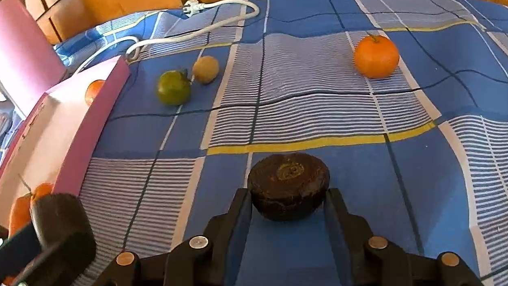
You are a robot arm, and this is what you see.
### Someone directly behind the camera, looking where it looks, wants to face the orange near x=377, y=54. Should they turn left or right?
right

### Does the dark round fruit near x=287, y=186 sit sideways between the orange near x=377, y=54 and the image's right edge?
no

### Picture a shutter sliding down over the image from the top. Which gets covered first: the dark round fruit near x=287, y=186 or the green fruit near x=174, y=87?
the green fruit

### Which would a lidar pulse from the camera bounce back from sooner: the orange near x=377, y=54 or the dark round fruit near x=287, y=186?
the dark round fruit

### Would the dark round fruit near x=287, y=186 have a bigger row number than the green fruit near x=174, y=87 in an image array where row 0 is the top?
yes

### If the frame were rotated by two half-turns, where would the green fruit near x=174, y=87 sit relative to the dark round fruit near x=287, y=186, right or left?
left

